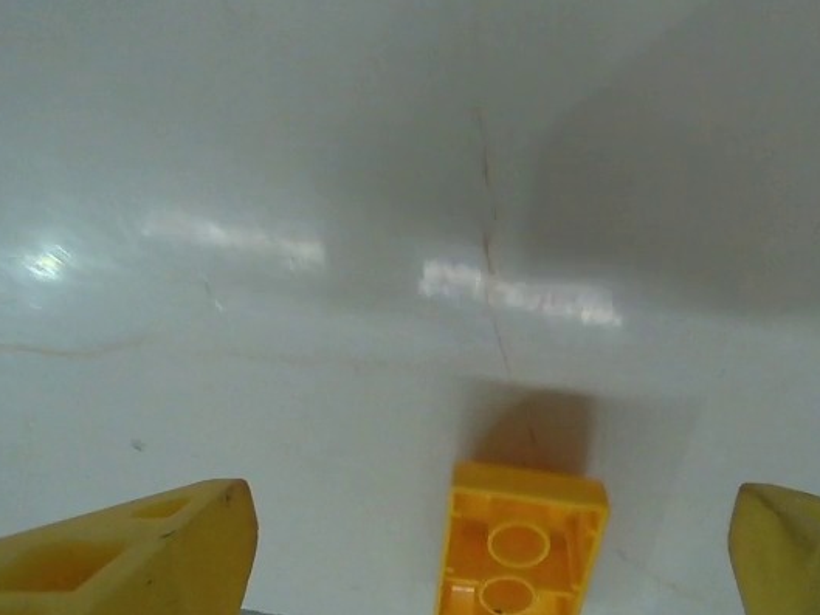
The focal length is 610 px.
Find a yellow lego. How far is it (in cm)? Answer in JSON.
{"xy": [524, 527], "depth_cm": 12.7}
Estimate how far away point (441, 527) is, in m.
0.154
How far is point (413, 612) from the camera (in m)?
0.169
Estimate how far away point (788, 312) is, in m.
0.123
